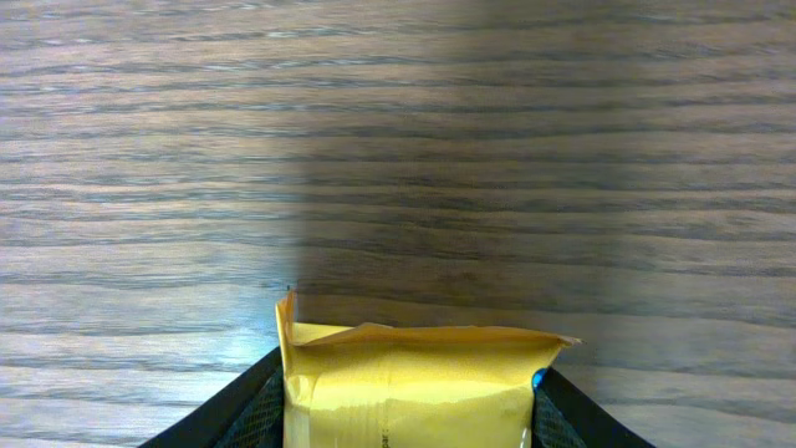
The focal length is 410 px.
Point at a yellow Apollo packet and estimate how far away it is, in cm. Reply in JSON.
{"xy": [393, 387], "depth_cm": 7.7}
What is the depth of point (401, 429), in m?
0.075
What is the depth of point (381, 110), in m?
0.095
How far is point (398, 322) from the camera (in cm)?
9.8
